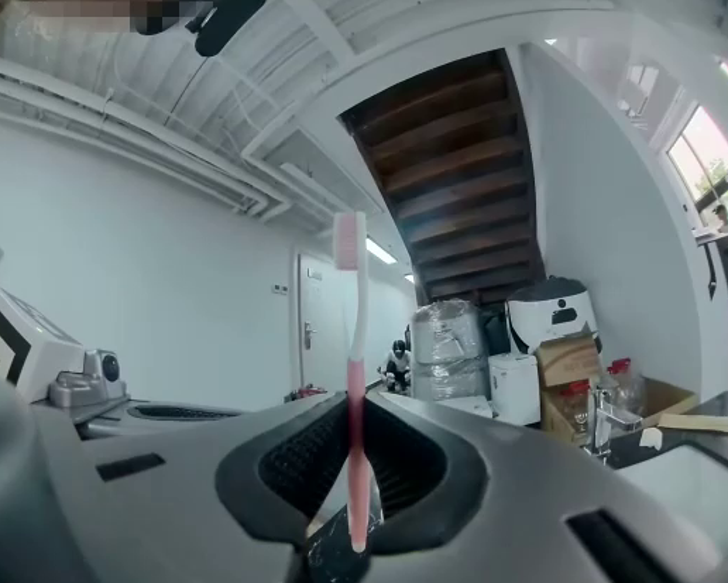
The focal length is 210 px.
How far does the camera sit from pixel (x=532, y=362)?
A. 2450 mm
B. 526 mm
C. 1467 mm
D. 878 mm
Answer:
D
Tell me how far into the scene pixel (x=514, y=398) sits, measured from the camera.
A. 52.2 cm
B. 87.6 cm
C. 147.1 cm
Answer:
B
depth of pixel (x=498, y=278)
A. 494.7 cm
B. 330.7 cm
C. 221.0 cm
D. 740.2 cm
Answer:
C
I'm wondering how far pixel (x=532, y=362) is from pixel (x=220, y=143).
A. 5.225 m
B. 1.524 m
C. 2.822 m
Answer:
C
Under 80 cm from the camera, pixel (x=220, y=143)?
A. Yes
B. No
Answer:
B
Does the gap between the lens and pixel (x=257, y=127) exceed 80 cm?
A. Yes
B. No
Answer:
A
